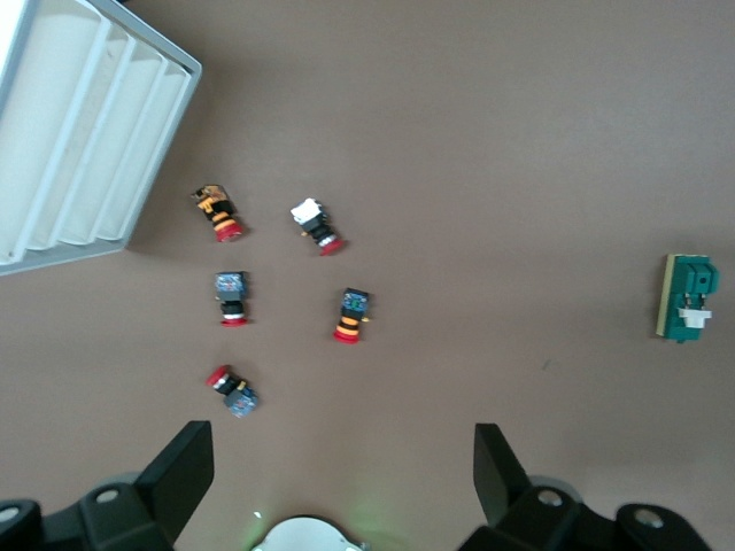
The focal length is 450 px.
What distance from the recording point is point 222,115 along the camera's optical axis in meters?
0.614

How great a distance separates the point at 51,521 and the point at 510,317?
62.2cm

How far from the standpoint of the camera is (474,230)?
637mm

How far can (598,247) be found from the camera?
63.8 centimetres

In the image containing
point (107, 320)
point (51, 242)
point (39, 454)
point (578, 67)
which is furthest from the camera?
point (39, 454)

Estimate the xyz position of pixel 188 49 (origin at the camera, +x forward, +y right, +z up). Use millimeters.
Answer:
(598, -247, 313)

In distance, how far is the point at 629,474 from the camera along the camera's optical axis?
2.314ft

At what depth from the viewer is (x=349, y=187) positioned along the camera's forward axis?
62.9 centimetres

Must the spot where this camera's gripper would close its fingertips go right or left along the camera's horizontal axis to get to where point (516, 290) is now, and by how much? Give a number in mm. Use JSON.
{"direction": "right", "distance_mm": 223}

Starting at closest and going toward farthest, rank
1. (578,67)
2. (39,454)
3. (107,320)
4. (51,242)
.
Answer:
(51,242), (578,67), (107,320), (39,454)

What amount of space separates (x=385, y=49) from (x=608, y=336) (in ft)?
1.713

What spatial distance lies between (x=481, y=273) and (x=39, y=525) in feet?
1.965

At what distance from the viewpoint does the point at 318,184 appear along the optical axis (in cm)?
62.9

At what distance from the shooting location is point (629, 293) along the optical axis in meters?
0.650

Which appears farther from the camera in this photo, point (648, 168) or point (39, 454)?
point (39, 454)

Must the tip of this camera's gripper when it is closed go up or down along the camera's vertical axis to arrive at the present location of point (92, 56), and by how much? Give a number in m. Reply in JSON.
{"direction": "up", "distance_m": 0.263}

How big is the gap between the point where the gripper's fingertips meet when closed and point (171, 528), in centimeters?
6.2

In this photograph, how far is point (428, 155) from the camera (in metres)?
0.618

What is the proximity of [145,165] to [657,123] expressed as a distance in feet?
2.296

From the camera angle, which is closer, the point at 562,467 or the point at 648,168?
the point at 648,168

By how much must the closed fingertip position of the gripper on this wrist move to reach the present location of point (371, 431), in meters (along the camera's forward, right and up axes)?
(0.536, 0.011, -0.175)

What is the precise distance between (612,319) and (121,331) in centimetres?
74.3

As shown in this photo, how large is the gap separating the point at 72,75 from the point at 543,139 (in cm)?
54.9

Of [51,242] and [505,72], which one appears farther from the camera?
[505,72]

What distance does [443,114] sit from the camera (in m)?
0.608

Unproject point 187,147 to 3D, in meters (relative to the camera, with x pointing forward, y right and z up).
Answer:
(0.623, -0.258, 0.187)

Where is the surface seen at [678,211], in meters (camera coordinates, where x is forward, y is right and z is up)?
(0.626, 0.436, 0.098)
